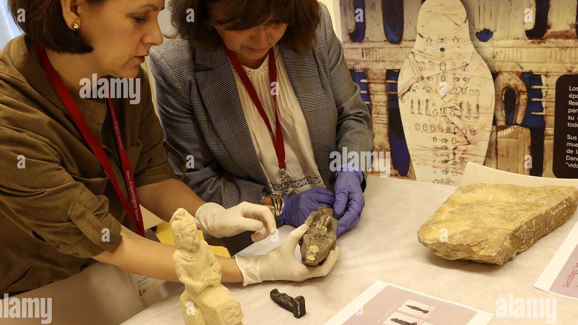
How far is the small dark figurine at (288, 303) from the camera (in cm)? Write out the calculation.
Opposite edges: (271, 289), (305, 313)
Physical span ≈ 10.4 cm
Apparent span = √((305 - 271)² + (313 - 289)²) = 42 px
Focal length ≈ 520 px
Distance = focal length × physical span / apparent span = 520 × 10.4 / 42 = 128.8 cm
